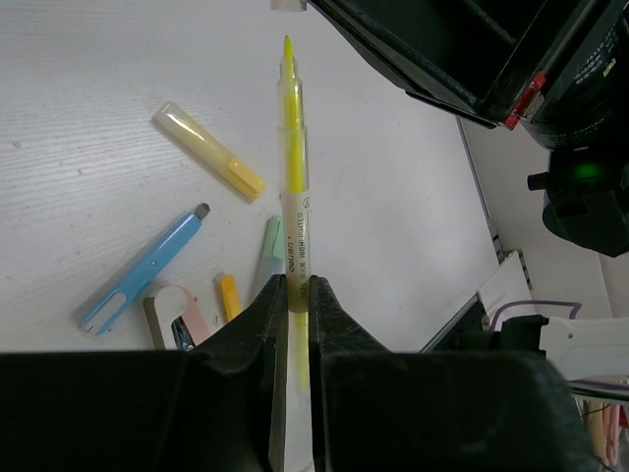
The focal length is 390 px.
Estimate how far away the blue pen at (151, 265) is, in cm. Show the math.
Physical size ~ 14.0 cm
Endpoints: (88, 331), (208, 207)
Apparent size = sqrt((208 - 88)**2 + (331 - 207)**2) = 173 px
Distance = focal length * physical size / apparent size = 390 * 14.0 / 173 = 31.6 cm
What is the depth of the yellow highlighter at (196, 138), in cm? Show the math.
Physical size ~ 11.8 cm
Endpoints: (160, 108), (261, 192)
Apparent size = sqrt((261 - 160)**2 + (192 - 108)**2) = 131 px
Distance = focal length * physical size / apparent size = 390 * 11.8 / 131 = 35.1 cm
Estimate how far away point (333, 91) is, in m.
0.491
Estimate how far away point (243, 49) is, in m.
0.405
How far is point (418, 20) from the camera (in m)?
0.119
